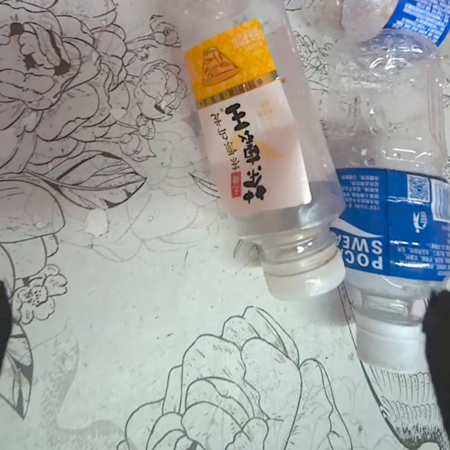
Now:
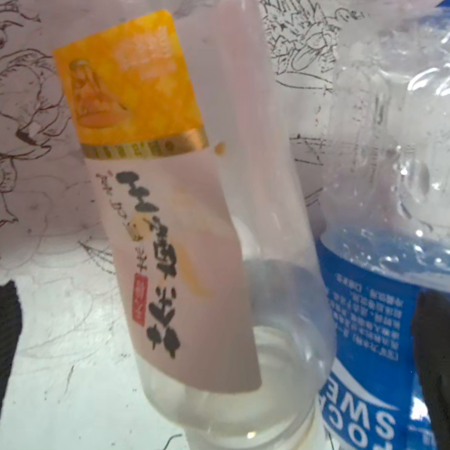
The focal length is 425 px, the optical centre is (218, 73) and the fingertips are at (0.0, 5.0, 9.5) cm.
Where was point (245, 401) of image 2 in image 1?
[297, 232]
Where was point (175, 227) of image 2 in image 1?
[259, 131]
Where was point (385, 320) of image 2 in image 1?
[370, 189]
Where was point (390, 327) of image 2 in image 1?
[374, 192]
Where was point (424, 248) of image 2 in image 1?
[386, 150]
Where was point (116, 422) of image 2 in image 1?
[213, 292]
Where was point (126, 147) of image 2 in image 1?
[235, 89]
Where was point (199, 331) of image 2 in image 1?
[276, 181]
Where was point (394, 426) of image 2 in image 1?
[382, 247]
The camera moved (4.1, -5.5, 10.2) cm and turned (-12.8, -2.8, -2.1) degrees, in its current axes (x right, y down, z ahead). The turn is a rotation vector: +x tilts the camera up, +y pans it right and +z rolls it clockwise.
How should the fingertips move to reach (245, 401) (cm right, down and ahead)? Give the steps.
Same point in image 1: (297, 232)
Lens distortion: small
With the camera's turn undone = (297, 232) rotated by (12.8, 2.8, 2.1) degrees = (310, 135)
Shift in y = 135 - 401 = -266 px
Pixels from centre = 135 - 73 = 62 px
Depth = (focal length * move down - pixels from centre * move ahead) / shift = (425 * (-5.5) - 62 * 10.2) / (-266) = (-2337.5 - 632.4) / (-266) = -2969.9 / (-266) = 11.2 cm
Right of the camera: about 0.7 cm
Down from the camera: about 8.1 cm
Offset = (right, down, depth) - fingertips = (0.7, 8.1, 11.2) - (0.0, 5.0, 9.5) = (0.7, 3.1, 1.7) cm
Would closing now pinch that exact spot? no
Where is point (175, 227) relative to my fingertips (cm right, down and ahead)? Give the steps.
Same point in image 1: (259, 131)
Lens distortion: small
With the camera's turn undone = (259, 131) rotated by (12.8, 2.8, 2.1) degrees = (279, 38)
Shift in y = 38 - 227 = -189 px
Pixels from centre = 38 - 73 = -35 px
Depth = (focal length * move down - pixels from centre * move ahead) / shift = (425 * (-5.5) - (-35) * 10.2) / (-189) = (-2337.5 - (-357)) / (-189) = -1980.5 / (-189) = 10.5 cm
Right of the camera: about -1.1 cm
Down from the camera: about 3.6 cm
Offset = (right, down, depth) - fingertips = (-1.1, 3.6, 10.5) - (0.0, 5.0, 9.5) = (-1.1, -1.4, 1.0) cm
Would closing now pinch that exact spot? no
